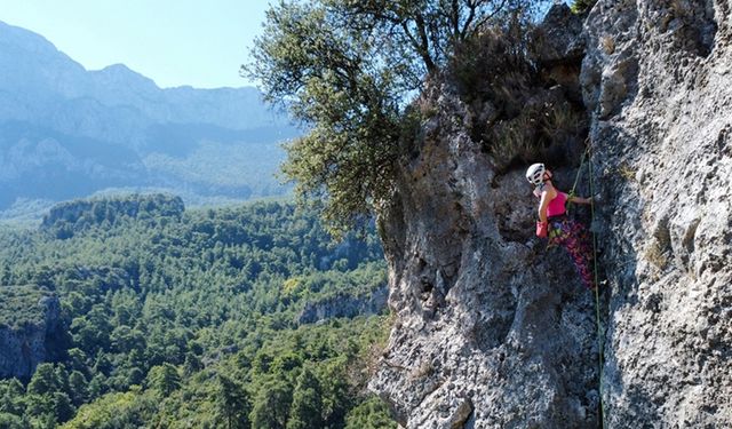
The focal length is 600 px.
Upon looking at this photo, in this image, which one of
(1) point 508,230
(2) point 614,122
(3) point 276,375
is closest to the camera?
(2) point 614,122

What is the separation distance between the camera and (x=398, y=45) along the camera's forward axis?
13.4 m

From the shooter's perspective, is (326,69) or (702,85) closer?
(702,85)

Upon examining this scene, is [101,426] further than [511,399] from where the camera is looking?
Yes

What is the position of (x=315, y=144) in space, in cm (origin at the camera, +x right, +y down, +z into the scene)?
(-113, -155, 1335)

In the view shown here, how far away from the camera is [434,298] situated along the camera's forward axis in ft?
37.6

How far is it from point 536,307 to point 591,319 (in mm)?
834

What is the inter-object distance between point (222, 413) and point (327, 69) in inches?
2079

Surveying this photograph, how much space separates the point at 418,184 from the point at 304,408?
4715 cm

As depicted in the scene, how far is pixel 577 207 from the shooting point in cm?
870

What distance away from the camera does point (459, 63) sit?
11086 millimetres

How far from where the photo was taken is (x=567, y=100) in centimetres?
994

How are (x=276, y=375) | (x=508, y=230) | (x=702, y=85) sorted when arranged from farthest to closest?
(x=276, y=375) > (x=508, y=230) > (x=702, y=85)

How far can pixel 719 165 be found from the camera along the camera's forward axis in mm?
6051

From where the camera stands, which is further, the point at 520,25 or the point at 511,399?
the point at 520,25

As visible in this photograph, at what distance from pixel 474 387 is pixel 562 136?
418 cm

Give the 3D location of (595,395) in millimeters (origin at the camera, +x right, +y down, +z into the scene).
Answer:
(2988, 2355, 7809)

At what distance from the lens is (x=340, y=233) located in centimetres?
1512

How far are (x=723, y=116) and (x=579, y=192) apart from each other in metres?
2.87

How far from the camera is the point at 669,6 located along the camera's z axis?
7.73m

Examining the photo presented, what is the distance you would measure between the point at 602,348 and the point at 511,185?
310cm

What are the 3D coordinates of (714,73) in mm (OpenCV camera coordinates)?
(3866, -1562, 6652)

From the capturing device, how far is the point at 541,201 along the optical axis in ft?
26.6
